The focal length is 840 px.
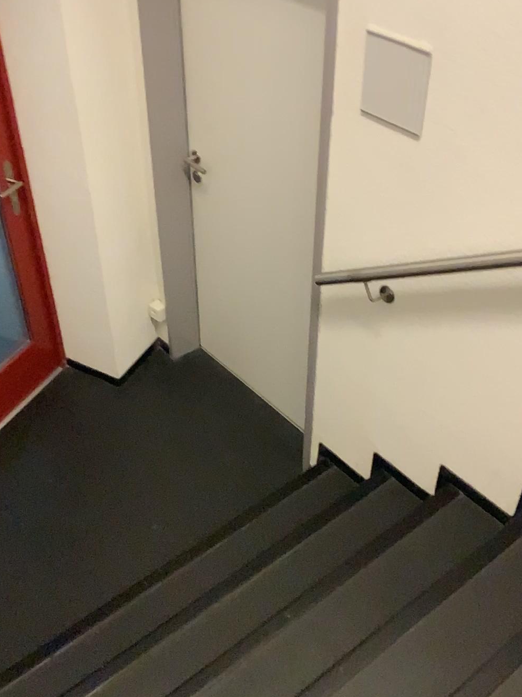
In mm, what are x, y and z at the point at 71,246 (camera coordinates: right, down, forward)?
(-762, -410, 3348)

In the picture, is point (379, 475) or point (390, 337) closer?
point (390, 337)

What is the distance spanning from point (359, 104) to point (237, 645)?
1.51 meters

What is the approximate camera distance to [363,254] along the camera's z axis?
2.55 meters

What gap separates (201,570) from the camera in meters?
2.77

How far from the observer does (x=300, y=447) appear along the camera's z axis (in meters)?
3.25

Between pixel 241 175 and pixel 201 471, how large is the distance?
119 cm

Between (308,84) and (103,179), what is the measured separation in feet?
3.09

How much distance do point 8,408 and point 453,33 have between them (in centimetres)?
249

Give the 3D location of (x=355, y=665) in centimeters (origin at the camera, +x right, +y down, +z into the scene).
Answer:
(23, 76, 203)

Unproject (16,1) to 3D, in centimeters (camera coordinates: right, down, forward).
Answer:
(-82, -116, 278)

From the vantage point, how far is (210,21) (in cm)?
287

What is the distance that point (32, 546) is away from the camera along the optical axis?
3.10 meters

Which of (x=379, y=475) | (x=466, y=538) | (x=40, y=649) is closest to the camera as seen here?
(x=466, y=538)

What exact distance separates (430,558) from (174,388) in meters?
1.65

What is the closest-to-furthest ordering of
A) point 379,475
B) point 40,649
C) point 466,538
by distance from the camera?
point 466,538 → point 40,649 → point 379,475

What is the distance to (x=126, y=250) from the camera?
3.52m

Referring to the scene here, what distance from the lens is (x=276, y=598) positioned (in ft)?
8.11

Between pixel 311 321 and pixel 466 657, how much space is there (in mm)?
1231

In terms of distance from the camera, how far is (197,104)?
313 centimetres

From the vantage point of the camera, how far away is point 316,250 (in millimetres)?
2750

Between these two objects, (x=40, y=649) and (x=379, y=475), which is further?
(x=379, y=475)
